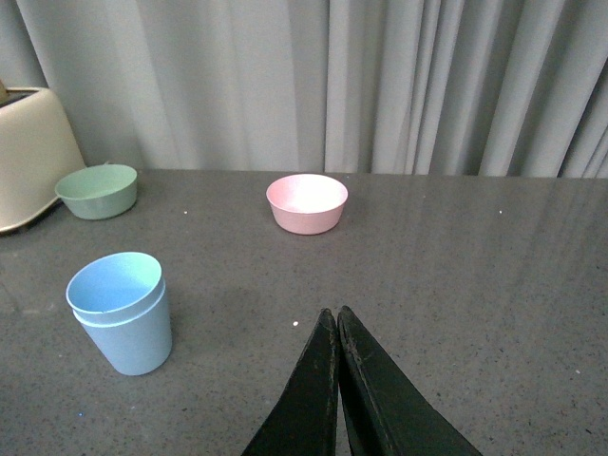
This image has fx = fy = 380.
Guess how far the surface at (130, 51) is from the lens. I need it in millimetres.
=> Seen from the camera, the surface at (130, 51) lies at a depth of 628 mm.
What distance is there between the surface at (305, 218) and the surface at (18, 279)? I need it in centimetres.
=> The distance of the surface at (305, 218) from the surface at (18, 279) is about 37.7 cm.
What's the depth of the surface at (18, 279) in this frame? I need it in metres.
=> The surface at (18, 279) appears at a camera distance of 0.476 m.
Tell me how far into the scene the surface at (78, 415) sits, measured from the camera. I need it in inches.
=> The z-distance from the camera to the surface at (78, 415) is 12.7 in.
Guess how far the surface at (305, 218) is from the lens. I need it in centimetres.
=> The surface at (305, 218) is at a depth of 53.1 cm.
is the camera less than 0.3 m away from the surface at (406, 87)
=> no
